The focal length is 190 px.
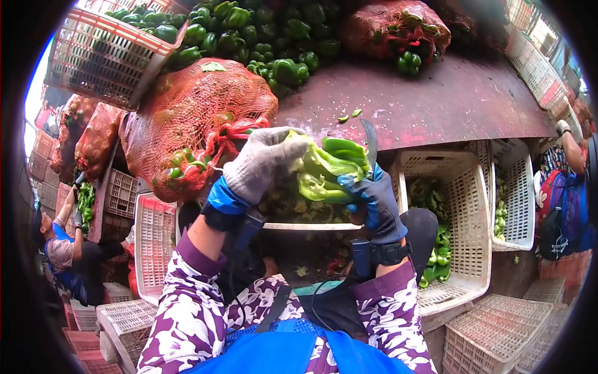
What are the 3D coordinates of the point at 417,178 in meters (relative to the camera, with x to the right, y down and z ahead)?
(0.463, -0.017, 0.727)

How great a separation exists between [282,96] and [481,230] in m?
0.815

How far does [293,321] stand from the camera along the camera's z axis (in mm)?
313

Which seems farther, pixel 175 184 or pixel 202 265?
pixel 175 184

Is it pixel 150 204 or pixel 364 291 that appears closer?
pixel 364 291

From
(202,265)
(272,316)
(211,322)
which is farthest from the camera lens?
(272,316)

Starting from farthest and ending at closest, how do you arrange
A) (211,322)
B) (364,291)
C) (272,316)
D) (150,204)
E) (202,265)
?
(150,204) → (272,316) → (364,291) → (202,265) → (211,322)

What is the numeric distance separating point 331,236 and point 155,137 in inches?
28.36

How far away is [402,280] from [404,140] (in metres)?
0.360

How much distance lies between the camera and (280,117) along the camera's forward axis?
0.547m

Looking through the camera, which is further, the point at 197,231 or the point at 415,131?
the point at 415,131

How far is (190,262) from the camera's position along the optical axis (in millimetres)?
241

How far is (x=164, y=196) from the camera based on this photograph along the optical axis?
1.109 ft

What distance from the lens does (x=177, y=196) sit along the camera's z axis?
351 mm

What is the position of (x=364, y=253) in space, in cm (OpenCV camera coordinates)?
(9.1, 11.8, 29.4)

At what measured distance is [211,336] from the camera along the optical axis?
0.186 m

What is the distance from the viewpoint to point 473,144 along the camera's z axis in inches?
24.82

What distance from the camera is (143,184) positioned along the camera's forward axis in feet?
1.856

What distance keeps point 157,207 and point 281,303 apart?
830 millimetres

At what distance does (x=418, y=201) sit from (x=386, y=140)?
1.261ft

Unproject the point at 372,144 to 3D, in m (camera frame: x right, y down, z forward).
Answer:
(0.106, -0.064, 0.304)

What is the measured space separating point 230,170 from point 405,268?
12.30 inches

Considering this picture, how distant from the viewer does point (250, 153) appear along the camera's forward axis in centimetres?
25.0
